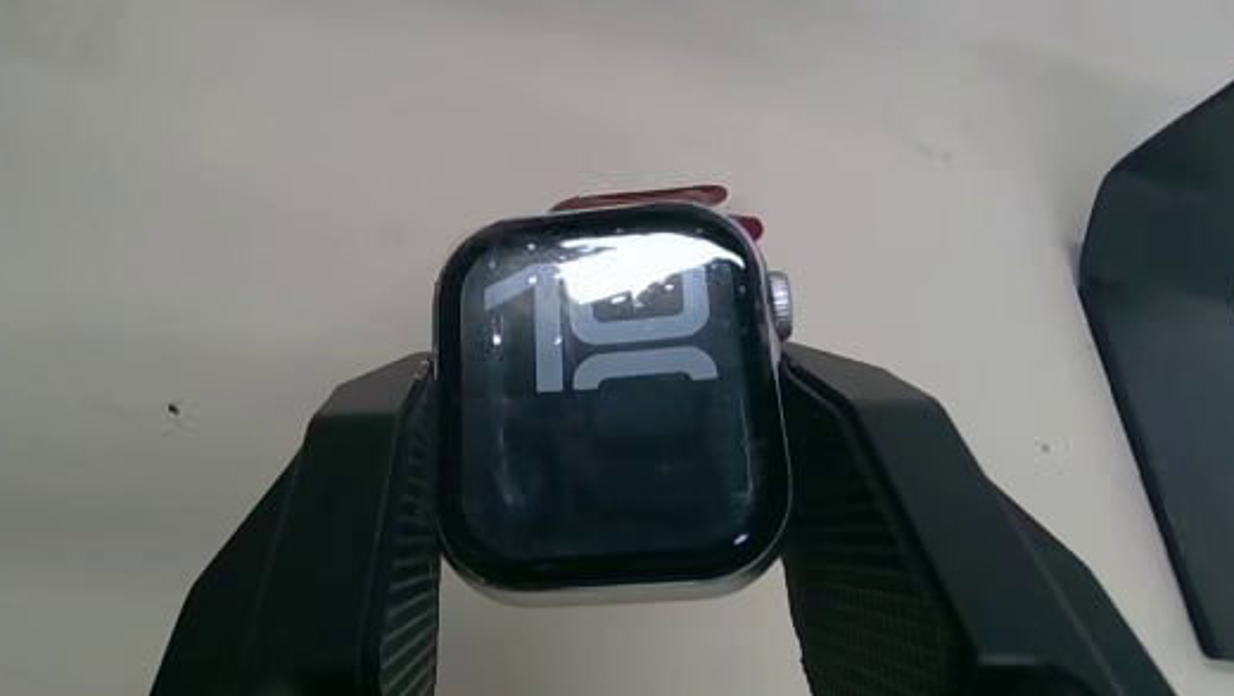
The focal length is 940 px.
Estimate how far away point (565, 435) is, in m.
0.09
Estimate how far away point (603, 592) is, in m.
0.08
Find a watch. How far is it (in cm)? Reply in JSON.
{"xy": [615, 395], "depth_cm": 8.8}
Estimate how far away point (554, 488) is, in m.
0.09
